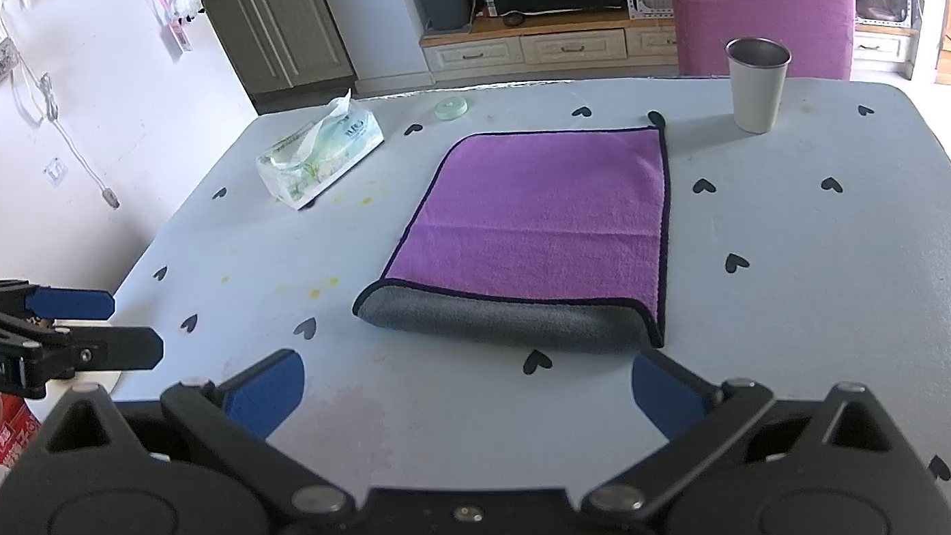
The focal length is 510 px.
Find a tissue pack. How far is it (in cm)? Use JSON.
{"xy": [315, 155], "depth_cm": 69.0}
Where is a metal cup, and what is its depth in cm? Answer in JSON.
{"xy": [758, 63], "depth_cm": 54.7}
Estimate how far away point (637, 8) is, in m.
2.01
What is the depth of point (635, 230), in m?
0.51
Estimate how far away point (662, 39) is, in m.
2.04
